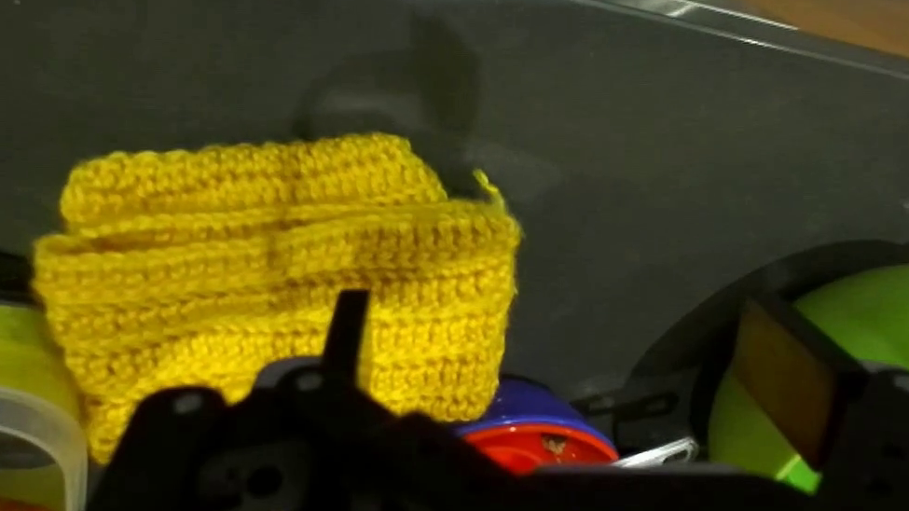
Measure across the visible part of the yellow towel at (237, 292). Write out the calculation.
Real span ≈ 16.6 cm
Opposite edges: (47, 314), (513, 261)
Span in pixels = √((513 - 47)² + (314 - 261)²) = 469 px
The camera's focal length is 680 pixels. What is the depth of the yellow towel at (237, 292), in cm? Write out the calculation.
Depth = focal length × real span / span in pixels = 680 × 16.6 / 469 = 24.1 cm
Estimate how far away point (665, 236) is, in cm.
31.7
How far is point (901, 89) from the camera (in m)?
0.293
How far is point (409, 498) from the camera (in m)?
0.084
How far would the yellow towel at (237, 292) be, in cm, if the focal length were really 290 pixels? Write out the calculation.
Depth = focal length × real span / span in pixels = 290 × 16.6 / 469 = 10.3 cm
